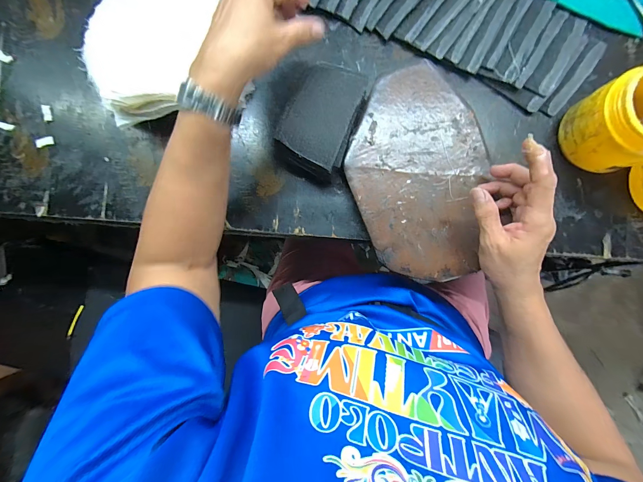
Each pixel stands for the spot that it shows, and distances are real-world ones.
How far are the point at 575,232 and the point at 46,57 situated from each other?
0.735 metres

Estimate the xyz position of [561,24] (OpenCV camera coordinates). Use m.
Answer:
(0.302, -0.272, 0.342)

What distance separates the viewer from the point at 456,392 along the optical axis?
0.694 feet

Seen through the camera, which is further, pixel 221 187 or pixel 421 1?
pixel 421 1

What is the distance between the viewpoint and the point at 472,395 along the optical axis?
211 mm

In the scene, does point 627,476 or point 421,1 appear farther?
point 421,1

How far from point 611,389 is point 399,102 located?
4.425ft

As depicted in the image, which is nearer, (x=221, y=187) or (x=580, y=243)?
(x=221, y=187)

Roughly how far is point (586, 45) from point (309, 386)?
519 millimetres

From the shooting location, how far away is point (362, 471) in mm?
161

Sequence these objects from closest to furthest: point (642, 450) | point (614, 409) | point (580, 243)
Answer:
point (580, 243)
point (642, 450)
point (614, 409)

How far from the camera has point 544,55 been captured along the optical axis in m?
0.336

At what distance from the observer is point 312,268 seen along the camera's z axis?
50.7 centimetres

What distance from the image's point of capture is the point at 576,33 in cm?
34.4

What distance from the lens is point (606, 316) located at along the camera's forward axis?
3.243ft

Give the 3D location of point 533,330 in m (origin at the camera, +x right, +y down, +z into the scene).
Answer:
(0.224, 0.095, 0.287)

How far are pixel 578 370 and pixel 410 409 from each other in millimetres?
228

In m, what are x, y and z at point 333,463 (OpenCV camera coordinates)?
(0.007, 0.133, 0.162)

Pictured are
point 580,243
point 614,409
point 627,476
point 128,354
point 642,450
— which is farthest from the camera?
point 614,409

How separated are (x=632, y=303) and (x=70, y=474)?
150.3 centimetres

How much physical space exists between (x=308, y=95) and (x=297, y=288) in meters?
0.297

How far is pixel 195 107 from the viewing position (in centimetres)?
23.5

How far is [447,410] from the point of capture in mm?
200
